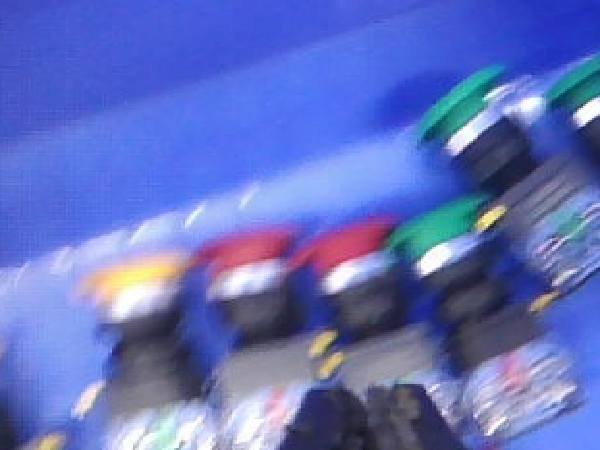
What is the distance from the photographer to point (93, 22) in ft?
0.893

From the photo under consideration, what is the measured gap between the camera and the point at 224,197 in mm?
333

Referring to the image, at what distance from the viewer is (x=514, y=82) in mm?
323

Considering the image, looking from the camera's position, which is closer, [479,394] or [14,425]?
[479,394]

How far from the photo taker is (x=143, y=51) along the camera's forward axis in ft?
0.973

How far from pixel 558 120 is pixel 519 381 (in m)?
0.092

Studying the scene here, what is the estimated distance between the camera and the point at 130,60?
29.9 cm

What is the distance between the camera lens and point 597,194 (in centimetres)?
29.1

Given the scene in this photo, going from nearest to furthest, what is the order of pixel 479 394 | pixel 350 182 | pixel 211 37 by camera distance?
1. pixel 479 394
2. pixel 211 37
3. pixel 350 182

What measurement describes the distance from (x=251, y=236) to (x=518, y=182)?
0.280 ft

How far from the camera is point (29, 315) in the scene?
12.80 inches

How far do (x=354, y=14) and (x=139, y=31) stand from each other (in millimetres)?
72

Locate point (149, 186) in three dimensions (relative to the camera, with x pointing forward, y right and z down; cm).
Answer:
(33.1, -5.2, -1.3)

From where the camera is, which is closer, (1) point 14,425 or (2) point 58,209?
(1) point 14,425

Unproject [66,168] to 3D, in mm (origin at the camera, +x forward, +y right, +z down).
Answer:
(330, -79, -19)

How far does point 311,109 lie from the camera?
1.083 feet

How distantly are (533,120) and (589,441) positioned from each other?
10.7 centimetres

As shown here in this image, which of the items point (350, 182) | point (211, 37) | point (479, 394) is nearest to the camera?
point (479, 394)

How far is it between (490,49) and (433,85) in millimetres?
24

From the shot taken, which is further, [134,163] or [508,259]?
[134,163]

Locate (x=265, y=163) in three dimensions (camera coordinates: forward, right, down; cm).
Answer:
(33.1, -1.2, -2.1)

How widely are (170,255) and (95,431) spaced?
0.066 m

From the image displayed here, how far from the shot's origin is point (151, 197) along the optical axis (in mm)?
332
